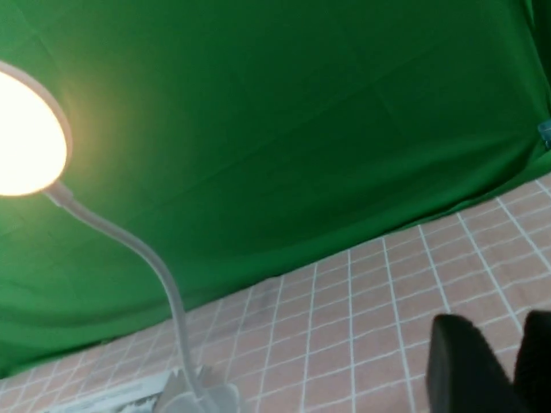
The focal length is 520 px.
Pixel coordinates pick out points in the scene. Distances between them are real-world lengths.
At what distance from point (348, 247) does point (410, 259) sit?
0.401 ft

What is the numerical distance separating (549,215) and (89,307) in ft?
2.15

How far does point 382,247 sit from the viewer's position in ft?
2.16

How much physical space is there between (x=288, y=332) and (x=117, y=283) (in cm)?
33.9

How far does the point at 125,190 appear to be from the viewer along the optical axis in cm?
73.2

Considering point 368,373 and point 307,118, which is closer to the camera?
point 368,373

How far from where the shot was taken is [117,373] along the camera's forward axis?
2.210 feet

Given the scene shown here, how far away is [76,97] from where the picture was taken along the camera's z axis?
27.20 inches

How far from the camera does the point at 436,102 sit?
0.64 metres

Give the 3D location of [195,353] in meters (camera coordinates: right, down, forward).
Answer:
(-0.098, 0.181, 0.646)

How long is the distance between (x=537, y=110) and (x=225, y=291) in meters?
0.48

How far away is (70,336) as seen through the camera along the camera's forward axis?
2.693 feet

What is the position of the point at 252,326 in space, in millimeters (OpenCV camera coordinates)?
(-28, 147, 638)

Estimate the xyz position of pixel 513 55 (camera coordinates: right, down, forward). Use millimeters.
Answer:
(282, -180, 610)

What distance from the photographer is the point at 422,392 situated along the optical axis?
0.40 m

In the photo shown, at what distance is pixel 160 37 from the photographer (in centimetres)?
64.9

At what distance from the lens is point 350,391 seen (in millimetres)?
444

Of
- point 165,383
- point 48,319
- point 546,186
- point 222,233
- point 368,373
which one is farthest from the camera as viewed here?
point 48,319

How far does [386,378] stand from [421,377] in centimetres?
3.2

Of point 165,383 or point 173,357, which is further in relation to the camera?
point 173,357

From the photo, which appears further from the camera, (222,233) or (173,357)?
(222,233)

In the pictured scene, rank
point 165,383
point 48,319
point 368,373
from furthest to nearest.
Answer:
point 48,319 → point 165,383 → point 368,373

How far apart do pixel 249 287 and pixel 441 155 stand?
32.0 centimetres
